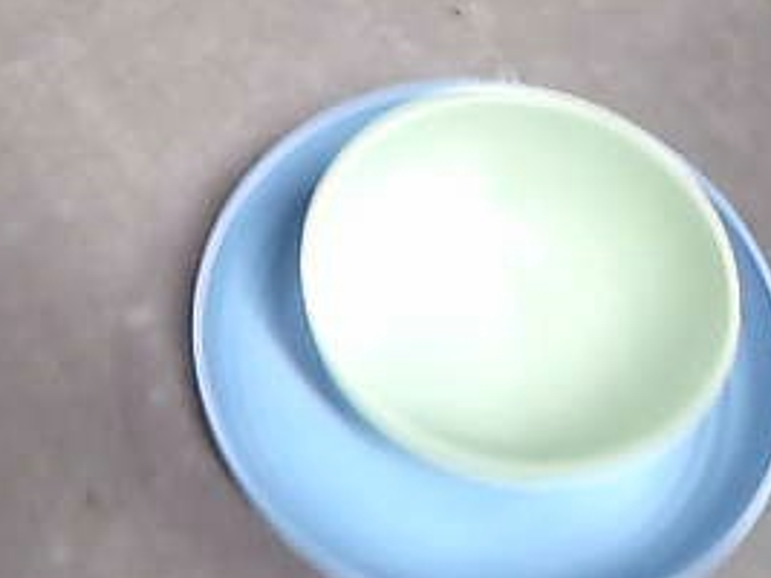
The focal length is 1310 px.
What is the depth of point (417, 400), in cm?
44.1
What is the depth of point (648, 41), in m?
0.52
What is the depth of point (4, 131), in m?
0.49
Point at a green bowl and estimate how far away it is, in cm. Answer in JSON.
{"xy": [512, 261], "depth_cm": 46.7}
